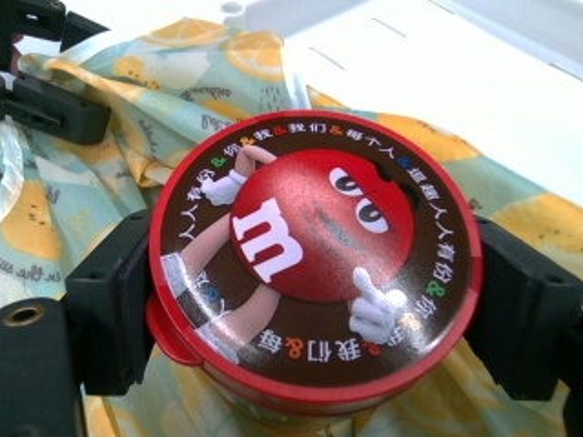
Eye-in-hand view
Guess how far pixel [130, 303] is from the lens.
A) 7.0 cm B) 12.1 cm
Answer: A
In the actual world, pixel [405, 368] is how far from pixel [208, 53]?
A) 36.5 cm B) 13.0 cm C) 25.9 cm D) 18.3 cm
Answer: B
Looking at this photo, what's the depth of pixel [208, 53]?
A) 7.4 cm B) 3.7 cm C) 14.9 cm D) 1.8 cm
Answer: C
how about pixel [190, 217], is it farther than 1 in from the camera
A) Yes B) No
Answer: A
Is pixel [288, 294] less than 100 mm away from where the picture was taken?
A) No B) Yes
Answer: B
